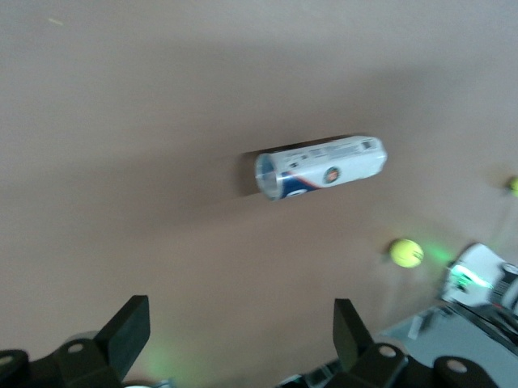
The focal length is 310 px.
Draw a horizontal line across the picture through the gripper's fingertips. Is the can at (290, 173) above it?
yes
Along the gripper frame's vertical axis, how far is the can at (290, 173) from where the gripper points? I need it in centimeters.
7.1 up
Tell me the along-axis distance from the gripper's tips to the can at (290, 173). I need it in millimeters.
298
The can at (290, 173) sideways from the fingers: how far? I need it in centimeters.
5.1 to the right
